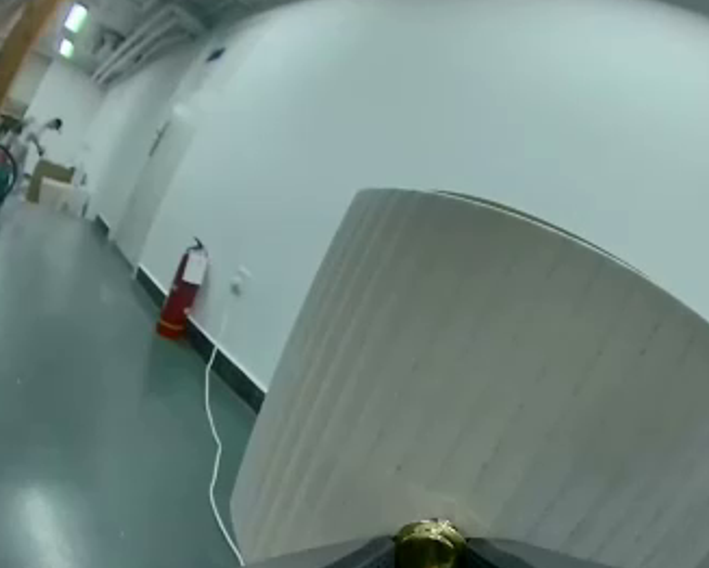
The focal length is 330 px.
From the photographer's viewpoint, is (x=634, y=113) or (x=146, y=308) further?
(x=146, y=308)

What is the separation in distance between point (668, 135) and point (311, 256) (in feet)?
4.01

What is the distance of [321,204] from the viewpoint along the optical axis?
1313mm

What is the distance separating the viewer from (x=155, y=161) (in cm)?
257.7

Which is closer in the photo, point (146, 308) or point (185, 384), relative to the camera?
point (185, 384)

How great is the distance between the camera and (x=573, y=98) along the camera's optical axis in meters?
0.88

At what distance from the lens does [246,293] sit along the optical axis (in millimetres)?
1429

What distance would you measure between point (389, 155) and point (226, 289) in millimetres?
897

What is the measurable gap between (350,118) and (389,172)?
386mm

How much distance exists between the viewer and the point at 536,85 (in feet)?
3.16

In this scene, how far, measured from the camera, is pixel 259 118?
1795 millimetres

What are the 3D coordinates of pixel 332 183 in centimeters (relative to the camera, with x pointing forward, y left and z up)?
(131.5, 8.7, 38.8)

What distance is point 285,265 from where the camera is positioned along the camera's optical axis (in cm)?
133.1

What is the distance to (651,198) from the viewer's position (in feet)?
2.22

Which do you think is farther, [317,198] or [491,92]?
[317,198]

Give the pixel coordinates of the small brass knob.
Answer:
(426,553)

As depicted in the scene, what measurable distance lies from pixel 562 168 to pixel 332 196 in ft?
2.61

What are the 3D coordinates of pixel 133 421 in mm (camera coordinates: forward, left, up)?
(857, 672, -359)
